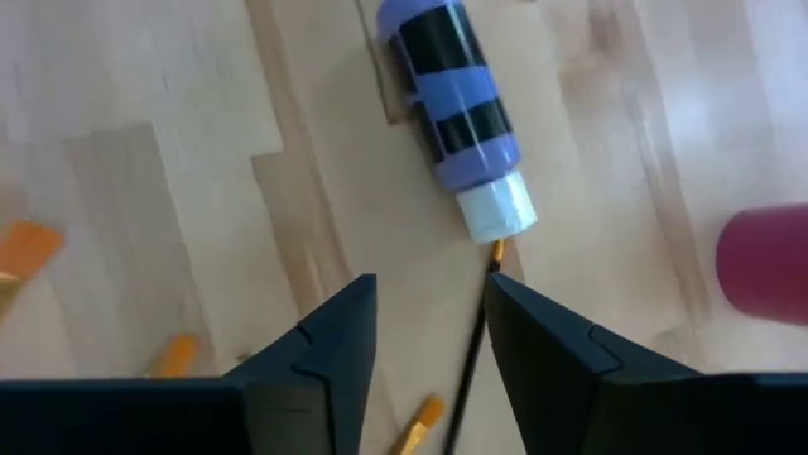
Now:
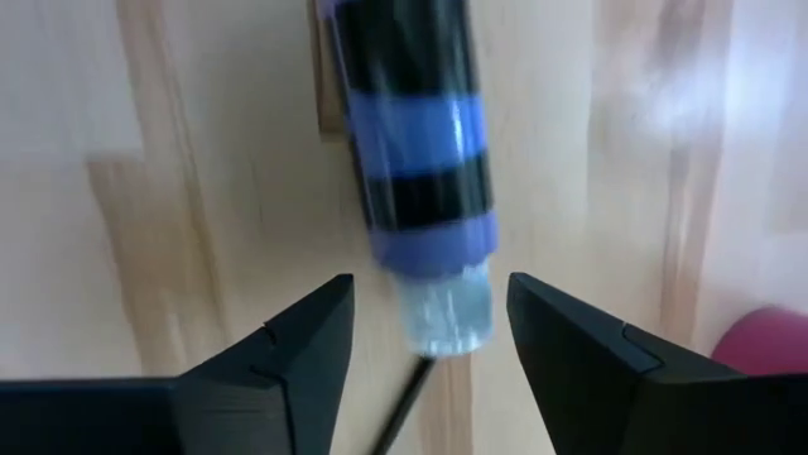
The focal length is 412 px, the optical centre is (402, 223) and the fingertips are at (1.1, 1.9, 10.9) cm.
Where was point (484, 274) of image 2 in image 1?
[518, 175]
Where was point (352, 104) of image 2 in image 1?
[417, 83]
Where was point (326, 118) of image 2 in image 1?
[390, 114]
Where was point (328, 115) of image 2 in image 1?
[391, 112]
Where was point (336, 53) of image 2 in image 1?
[402, 58]
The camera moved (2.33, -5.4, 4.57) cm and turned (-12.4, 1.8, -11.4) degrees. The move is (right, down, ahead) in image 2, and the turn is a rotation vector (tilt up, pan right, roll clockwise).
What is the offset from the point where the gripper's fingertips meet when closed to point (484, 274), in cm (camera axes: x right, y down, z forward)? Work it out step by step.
Match in image 1: (518, 175)
Lens distortion: small
With the camera's turn undone = (518, 175) rotated by (12.4, -1.8, 11.4) degrees = (525, 106)
Parallax in y = 106 - 274 = -168 px
Pixels from centre = 106 - 223 = -117 px
Depth = (focal length × move down - pixels from centre × move ahead) / parallax = (412 × (-5.4) - (-117) × 4.57) / (-168) = (-2224.8 - (-534.69)) / (-168) = -1690.11 / (-168) = 10.1 cm
Right of the camera = (x - centre x) × depth / focal length = (484 - 402) × 10.1 / 412 = 2.0 cm
Down from the camera = (y - centre y) × depth / focal length = (274 - 223) × 10.1 / 412 = 1.3 cm
From the fingertips = (right, down, depth) - fingertips = (2.0, 1.3, 10.1) - (1.1, 1.9, 10.9) = (0.9, -0.6, -0.8) cm
Between the fingers? yes
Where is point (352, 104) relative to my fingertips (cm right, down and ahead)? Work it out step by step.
Match in image 1: (417, 83)
Lens distortion: small
With the camera's turn undone = (417, 83) rotated by (12.4, -1.8, 11.4) degrees = (445, -20)
Parallax in y = -20 - 104 = -124 px
Pixels from centre = -20 - 223 = -243 px
Depth = (focal length × move down - pixels from centre × move ahead) / parallax = (412 × (-5.4) - (-243) × 4.57) / (-124) = (-2224.8 - (-1110.51)) / (-124) = -1114.29 / (-124) = 9.0 cm
Right of the camera = (x - centre x) × depth / focal length = (352 - 402) × 9.0 / 412 = -1.1 cm
Down from the camera = (y - centre y) × depth / focal length = (104 - 223) × 9.0 / 412 = -2.6 cm
From the fingertips = (right, down, depth) - fingertips = (-1.1, -2.6, 9.0) - (1.1, 1.9, 10.9) = (-2.2, -4.5, -1.9) cm
Between the fingers? no
